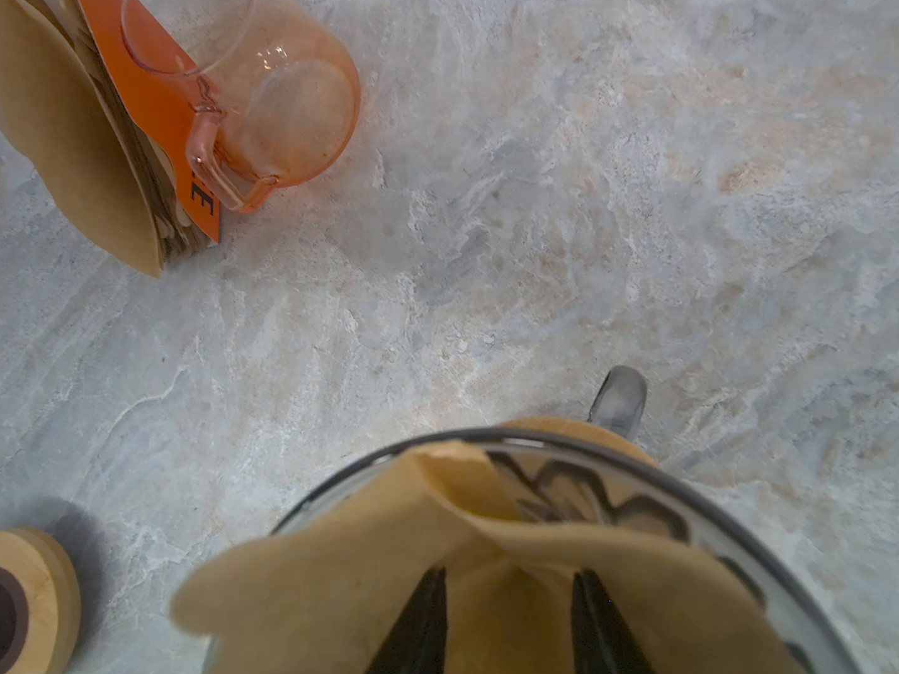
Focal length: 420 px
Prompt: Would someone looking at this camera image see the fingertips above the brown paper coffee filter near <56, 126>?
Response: no

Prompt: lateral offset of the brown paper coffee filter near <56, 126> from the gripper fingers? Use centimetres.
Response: left by 22.7

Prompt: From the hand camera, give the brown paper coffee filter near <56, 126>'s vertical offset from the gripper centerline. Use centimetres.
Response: up by 8.8

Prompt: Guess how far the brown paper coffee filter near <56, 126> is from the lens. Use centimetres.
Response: 21.5

